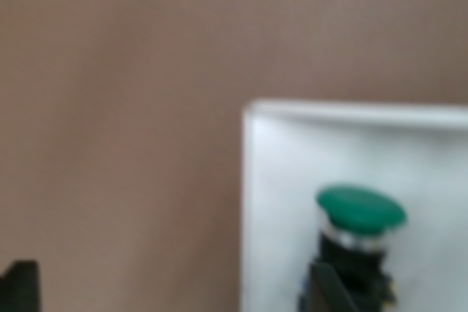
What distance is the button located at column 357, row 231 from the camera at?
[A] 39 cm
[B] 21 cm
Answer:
[B] 21 cm
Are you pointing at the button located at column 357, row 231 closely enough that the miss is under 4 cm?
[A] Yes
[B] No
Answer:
[B] No
